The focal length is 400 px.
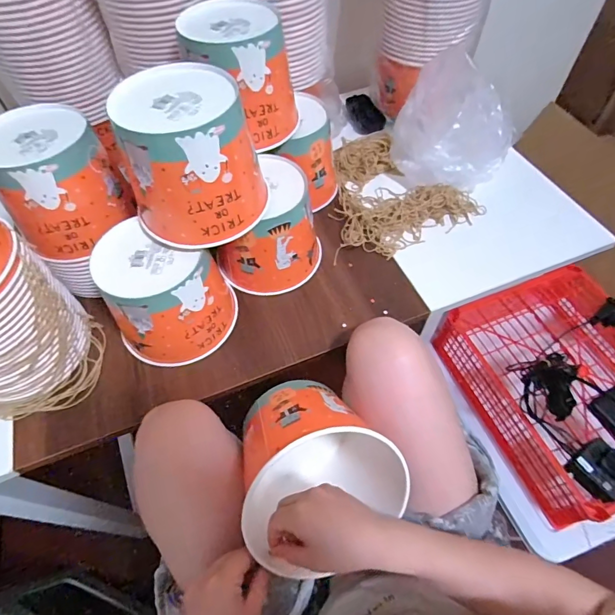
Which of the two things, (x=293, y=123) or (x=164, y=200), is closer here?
(x=164, y=200)

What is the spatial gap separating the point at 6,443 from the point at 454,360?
33.75 inches

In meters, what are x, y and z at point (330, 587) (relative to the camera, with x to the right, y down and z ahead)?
(0.027, 0.329, 0.467)

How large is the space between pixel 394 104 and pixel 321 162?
25.4 centimetres

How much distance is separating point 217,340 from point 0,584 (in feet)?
3.689

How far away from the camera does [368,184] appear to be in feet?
2.350

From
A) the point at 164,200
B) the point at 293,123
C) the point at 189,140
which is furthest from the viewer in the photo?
the point at 293,123

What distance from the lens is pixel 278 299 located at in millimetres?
581

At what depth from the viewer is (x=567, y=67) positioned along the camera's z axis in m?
1.093

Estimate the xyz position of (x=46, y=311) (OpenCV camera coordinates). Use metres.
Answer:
(-0.305, 0.005, 0.464)

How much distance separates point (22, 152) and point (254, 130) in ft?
0.900

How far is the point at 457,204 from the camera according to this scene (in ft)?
2.166

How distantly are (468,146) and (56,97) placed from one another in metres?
0.642

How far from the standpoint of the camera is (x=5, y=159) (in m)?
0.449

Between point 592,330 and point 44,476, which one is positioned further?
point 592,330

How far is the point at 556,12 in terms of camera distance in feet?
3.534

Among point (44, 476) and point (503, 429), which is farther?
point (503, 429)

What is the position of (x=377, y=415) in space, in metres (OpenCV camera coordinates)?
(0.079, 0.122, 0.449)

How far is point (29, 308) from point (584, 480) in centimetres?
89.3

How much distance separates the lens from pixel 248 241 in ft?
1.707

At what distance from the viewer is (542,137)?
1.208 m

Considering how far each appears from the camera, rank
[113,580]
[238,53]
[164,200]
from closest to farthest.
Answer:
1. [164,200]
2. [238,53]
3. [113,580]

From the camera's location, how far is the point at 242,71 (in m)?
0.480
